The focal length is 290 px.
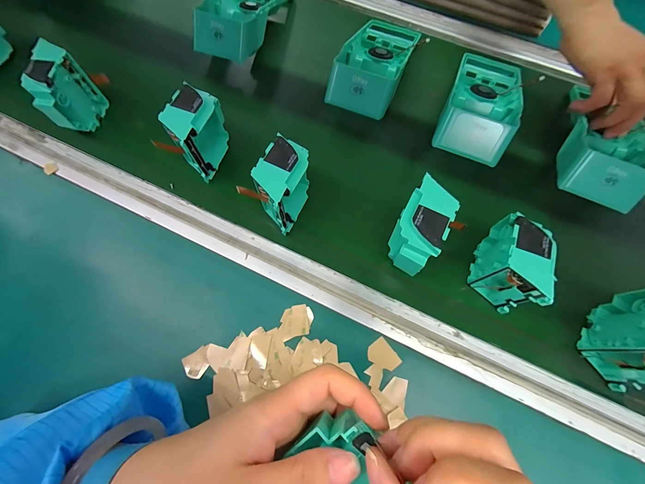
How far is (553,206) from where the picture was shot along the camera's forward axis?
0.37 meters

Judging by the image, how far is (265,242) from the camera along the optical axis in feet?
1.07

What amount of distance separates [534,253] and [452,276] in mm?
84

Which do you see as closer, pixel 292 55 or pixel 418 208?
pixel 418 208

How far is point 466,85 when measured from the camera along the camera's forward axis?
38.3 centimetres

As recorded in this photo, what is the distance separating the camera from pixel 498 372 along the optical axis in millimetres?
277

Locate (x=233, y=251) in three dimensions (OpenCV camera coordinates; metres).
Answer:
(-0.096, 0.010, 0.319)

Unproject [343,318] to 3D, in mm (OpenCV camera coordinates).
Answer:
(21, 77, 296)

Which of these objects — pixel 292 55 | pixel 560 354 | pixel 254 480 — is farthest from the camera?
pixel 292 55

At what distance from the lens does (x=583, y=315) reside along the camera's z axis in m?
0.30

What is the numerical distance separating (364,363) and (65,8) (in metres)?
0.69

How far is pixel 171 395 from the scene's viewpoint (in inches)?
8.71

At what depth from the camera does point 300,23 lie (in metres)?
0.45

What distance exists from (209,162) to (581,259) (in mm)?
448

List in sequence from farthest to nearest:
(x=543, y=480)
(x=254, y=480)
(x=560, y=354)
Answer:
(x=560, y=354)
(x=543, y=480)
(x=254, y=480)

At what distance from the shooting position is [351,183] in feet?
1.16

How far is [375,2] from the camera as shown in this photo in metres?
0.47

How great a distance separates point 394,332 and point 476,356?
80 millimetres

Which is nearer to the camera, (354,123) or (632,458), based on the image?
(632,458)

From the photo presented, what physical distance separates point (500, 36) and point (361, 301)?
1.515ft

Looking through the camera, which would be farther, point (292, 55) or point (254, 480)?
point (292, 55)

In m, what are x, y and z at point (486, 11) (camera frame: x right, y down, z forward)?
(0.245, -0.344, 0.438)

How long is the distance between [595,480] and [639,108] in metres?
0.37
